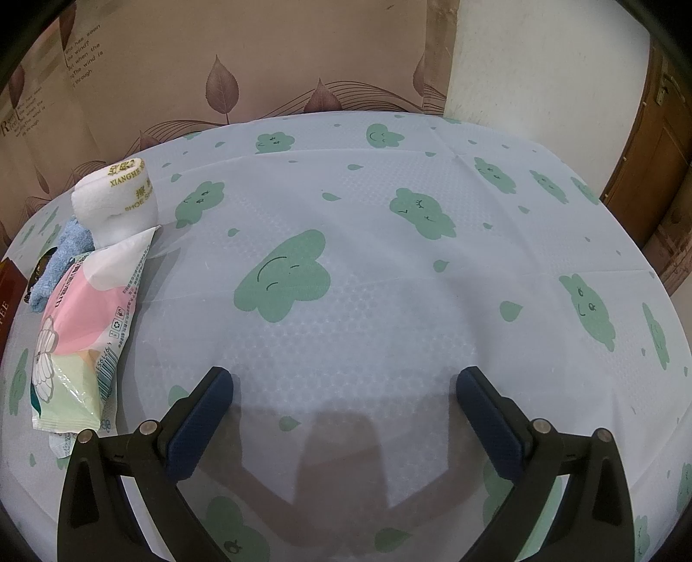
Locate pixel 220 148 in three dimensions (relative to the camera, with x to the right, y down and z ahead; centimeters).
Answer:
(-15.0, -17.6, 26.3)

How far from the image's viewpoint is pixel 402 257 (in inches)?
6.08

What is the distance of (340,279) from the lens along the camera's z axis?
0.475 ft

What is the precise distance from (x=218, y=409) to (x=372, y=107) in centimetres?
39.1

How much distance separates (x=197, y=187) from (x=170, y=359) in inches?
6.80

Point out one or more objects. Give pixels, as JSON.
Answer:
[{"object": "tissue pack", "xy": [82, 328]}, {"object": "wooden door", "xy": [657, 164]}]

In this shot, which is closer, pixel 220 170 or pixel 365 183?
pixel 365 183

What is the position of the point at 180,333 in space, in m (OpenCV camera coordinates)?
(-0.089, 0.022, 0.123)

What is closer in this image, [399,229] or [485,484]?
[485,484]

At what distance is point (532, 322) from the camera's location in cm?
12.6

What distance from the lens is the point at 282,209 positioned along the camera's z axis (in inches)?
7.23

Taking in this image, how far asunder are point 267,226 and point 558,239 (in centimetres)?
23.9

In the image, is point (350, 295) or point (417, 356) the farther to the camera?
point (350, 295)

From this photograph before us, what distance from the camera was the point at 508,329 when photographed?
12.4 centimetres

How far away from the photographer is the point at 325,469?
8.9 cm

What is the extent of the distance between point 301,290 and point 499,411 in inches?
4.29

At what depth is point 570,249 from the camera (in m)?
0.167

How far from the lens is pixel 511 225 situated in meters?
0.180
